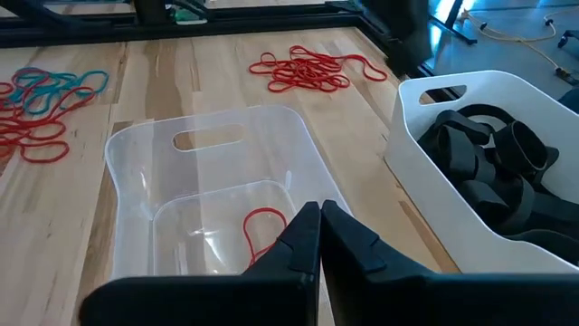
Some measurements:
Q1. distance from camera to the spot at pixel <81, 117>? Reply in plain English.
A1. Close to 33.6 centimeters.

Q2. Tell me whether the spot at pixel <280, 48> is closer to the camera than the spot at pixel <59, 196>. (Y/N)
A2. N

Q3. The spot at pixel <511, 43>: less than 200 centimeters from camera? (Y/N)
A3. N

